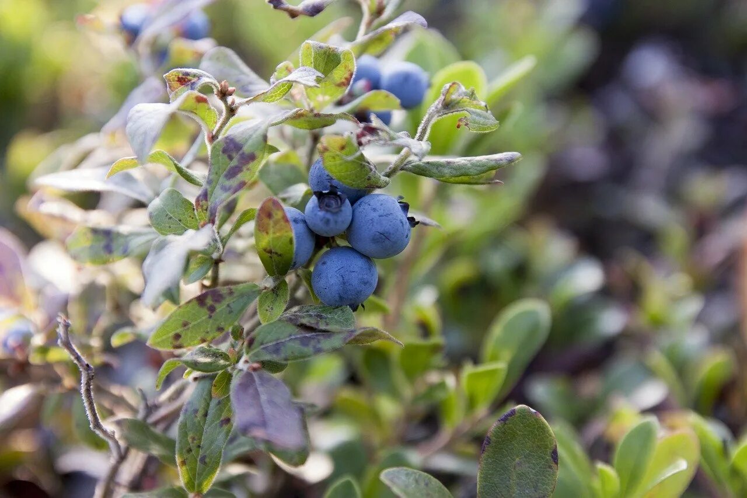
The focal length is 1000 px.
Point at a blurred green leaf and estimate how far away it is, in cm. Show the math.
Position in the image: (202, 437)
Endpoints: (194, 491), (209, 378)
Apparent span = √((209 − 194)² + (491 − 378)²) = 114 px
Real span ≈ 1.7 cm
Distance = focal length × real span ÷ apparent span = 1000 × 1.7 ÷ 114 = 14.9 cm
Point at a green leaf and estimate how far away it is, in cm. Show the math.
Position in the image: (461, 167)
Endpoints: (402, 169), (520, 159)
Apparent span = √((520 − 402)² + (169 − 159)²) = 118 px
Real span ≈ 1.7 cm
Distance = focal length × real span ÷ apparent span = 1000 × 1.7 ÷ 118 = 14.4 cm
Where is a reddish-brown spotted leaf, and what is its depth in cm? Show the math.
Position in the image: (273, 237)
Endpoints: (268, 197), (279, 274)
Apparent span = √((279 − 268)² + (274 − 197)²) = 78 px
Real span ≈ 1.1 cm
Distance = focal length × real span ÷ apparent span = 1000 × 1.1 ÷ 78 = 14.1 cm
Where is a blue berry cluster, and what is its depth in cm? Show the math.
Position in the image: (360, 231)
Endpoints: (320, 159), (351, 307)
Apparent span = √((351 − 320)² + (307 − 159)²) = 151 px
Real span ≈ 2.1 cm
Distance = focal length × real span ÷ apparent span = 1000 × 2.1 ÷ 151 = 13.9 cm
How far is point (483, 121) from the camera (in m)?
0.14
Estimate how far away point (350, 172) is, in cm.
13.6
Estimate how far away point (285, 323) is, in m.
0.14
